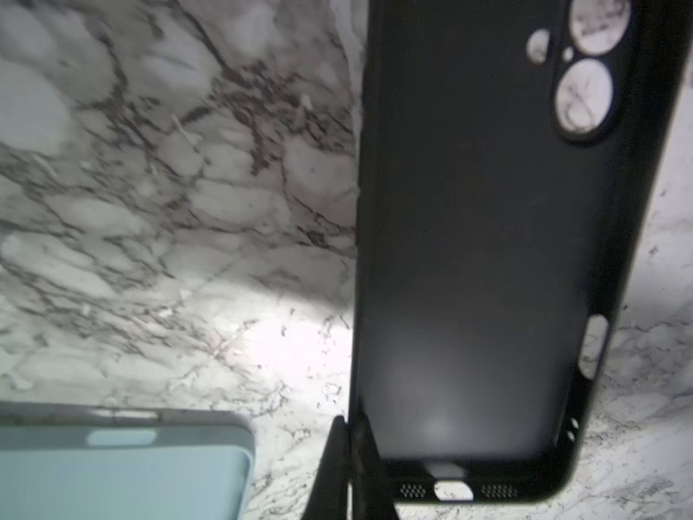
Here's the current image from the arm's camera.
* **point (229, 442) depth estimate:** 12.5 cm
* **distance from point (600, 161) to point (322, 282):** 11.7 cm
* **camera-to-point (88, 429) distance:** 11.1 cm
* **distance from point (88, 429) to point (114, 337):** 3.9 cm
